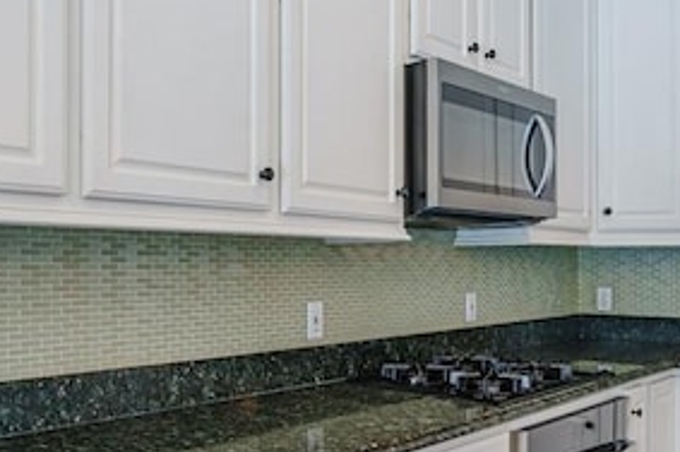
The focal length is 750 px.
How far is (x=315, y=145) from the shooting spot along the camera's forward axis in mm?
1759

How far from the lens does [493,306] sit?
306cm

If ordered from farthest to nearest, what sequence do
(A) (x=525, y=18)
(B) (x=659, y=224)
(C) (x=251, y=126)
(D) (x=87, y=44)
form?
(B) (x=659, y=224), (A) (x=525, y=18), (C) (x=251, y=126), (D) (x=87, y=44)

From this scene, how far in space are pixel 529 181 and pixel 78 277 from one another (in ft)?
4.75

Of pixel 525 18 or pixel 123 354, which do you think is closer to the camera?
pixel 123 354

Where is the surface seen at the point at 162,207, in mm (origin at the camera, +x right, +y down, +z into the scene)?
(-348, -33, 1428)

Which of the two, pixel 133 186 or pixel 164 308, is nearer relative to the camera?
pixel 133 186

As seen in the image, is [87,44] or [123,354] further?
[123,354]

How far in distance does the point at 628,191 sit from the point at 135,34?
230cm

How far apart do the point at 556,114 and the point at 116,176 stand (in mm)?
1791

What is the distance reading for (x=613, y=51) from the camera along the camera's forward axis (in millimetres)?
3120

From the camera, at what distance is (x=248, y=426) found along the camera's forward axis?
1.63 m

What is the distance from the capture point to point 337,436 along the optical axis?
156cm

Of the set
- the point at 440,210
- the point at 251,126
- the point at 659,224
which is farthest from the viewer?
the point at 659,224

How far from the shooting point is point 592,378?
2.37m

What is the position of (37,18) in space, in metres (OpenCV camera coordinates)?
(-0.51, -0.35, 1.23)

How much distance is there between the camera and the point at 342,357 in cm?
228

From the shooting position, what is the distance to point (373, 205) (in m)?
1.91

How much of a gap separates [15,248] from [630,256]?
285 cm

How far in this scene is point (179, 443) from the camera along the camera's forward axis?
146 centimetres

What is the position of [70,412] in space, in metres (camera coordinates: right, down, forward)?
(-0.59, 0.41, 1.57)

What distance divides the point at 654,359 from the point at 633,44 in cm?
121

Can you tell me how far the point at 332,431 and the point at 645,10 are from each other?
2.29 m
